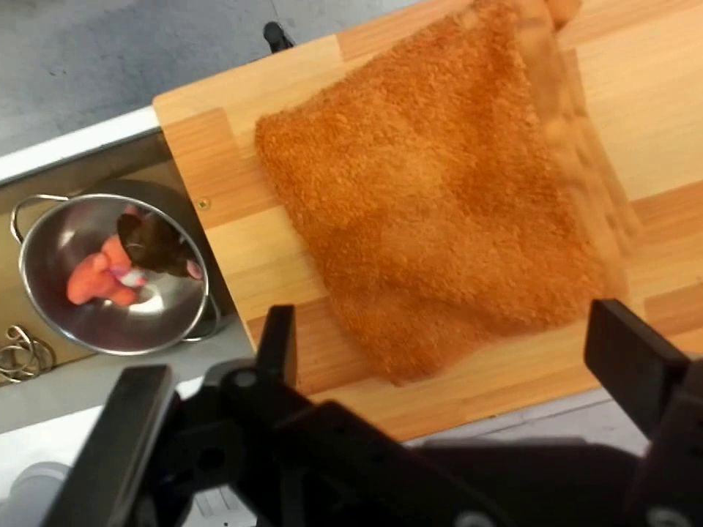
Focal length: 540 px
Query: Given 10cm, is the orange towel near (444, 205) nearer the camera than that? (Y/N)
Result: N
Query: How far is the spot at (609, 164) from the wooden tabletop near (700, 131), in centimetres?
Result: 5.2cm
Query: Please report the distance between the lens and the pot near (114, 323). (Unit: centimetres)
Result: 39.1cm
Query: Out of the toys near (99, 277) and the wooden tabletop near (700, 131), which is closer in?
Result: The wooden tabletop
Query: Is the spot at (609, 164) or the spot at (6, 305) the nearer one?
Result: The spot at (609, 164)
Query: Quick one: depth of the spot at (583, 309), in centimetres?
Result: 29.2cm
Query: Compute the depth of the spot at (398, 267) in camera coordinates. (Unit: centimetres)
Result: 29.1cm
